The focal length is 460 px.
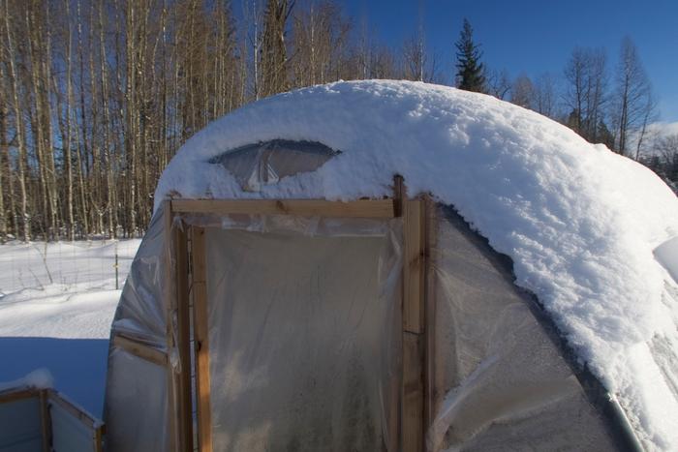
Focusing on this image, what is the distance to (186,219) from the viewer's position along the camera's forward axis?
3133 mm

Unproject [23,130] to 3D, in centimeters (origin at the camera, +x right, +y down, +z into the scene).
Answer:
(-994, -302, 1435)

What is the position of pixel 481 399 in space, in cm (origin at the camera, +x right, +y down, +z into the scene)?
(51, 62, 164)

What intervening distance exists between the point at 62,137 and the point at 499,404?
714 inches

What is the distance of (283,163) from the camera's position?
2455 mm

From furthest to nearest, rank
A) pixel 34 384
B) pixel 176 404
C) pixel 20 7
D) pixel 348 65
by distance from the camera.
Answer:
1. pixel 348 65
2. pixel 20 7
3. pixel 34 384
4. pixel 176 404

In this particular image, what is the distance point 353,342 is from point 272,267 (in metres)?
1.02

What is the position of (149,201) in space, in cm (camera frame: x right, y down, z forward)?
(-673, -86, 1619)

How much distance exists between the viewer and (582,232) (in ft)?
5.13

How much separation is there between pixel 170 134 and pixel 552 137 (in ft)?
58.2

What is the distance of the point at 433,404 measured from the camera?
1.78m

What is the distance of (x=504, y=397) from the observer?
63.1 inches

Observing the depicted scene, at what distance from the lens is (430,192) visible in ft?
5.80

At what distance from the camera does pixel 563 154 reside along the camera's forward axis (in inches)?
67.9

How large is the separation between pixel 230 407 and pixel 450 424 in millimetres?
2366

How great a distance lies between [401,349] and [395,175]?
29.8 inches

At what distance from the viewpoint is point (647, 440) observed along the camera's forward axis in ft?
4.34

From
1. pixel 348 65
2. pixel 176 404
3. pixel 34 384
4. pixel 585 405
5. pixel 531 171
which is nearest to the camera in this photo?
pixel 585 405

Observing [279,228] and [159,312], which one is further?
[159,312]

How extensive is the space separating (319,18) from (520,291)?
1591 cm

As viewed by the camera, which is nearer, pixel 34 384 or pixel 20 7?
pixel 34 384

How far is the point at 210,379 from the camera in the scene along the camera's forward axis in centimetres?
343

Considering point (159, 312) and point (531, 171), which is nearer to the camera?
point (531, 171)
